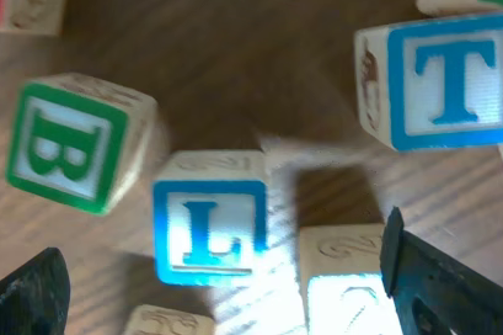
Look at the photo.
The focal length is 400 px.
- gripper-frame in-plane end effector move to the cube at (209, 186): left 0.2 centimeters, then up 1.6 centimeters
- the green block at (69, 127) left or right of hand: left
- forward TCP travel left to the cube at (209, 186): 1.5 centimeters
